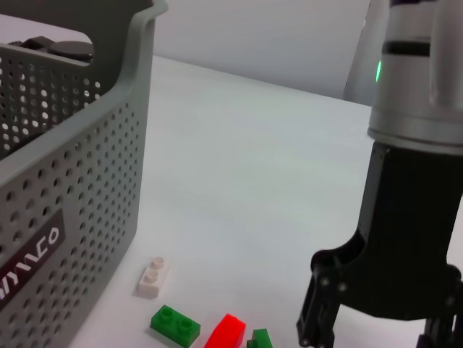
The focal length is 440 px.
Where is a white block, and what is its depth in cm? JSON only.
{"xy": [155, 275], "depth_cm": 33.4}
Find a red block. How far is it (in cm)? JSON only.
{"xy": [227, 335], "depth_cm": 28.9}
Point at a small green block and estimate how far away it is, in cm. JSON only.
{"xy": [169, 322], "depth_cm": 30.1}
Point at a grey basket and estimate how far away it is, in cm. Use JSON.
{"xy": [69, 185], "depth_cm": 22.2}
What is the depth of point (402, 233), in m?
0.214
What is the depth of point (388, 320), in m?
0.344
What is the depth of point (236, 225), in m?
0.418
